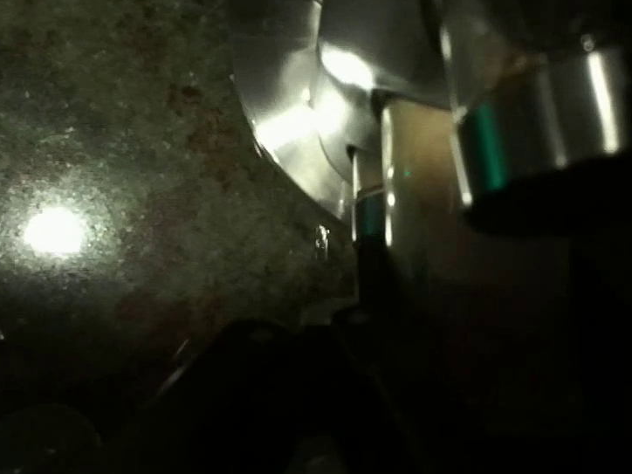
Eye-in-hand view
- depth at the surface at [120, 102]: 11 inches
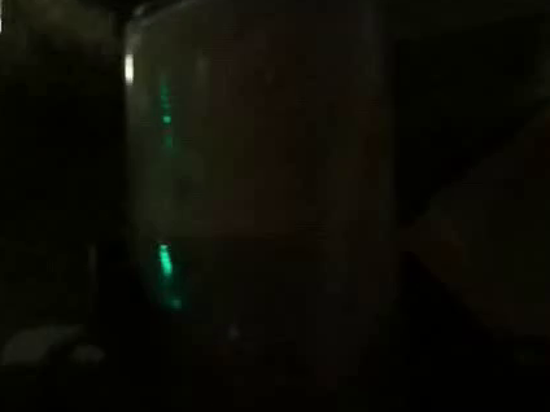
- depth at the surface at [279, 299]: 6 inches
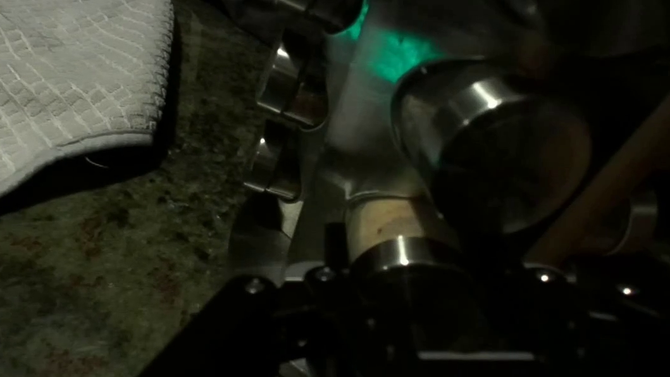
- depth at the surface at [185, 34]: 20 inches
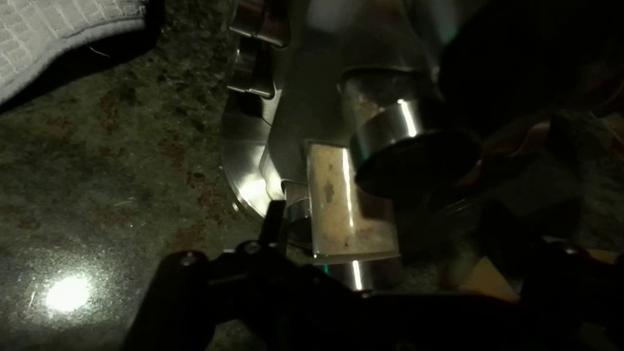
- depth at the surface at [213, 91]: 13 inches
